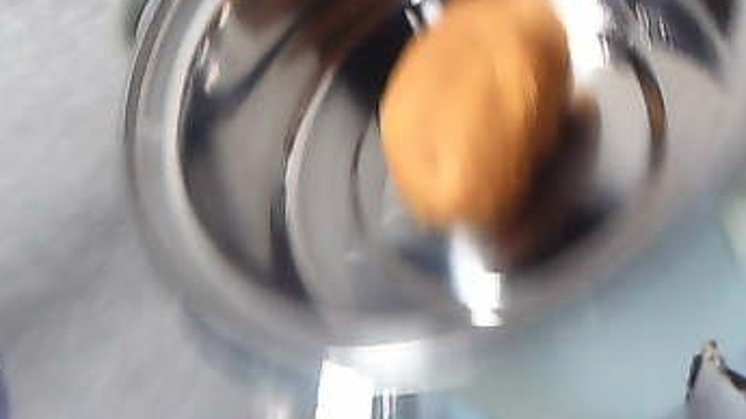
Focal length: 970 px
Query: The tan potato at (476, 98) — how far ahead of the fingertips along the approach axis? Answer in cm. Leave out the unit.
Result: 21.7
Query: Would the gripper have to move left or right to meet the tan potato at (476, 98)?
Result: right
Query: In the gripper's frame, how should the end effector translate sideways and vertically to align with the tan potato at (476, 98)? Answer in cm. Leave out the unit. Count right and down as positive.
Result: (4.5, 2.0)
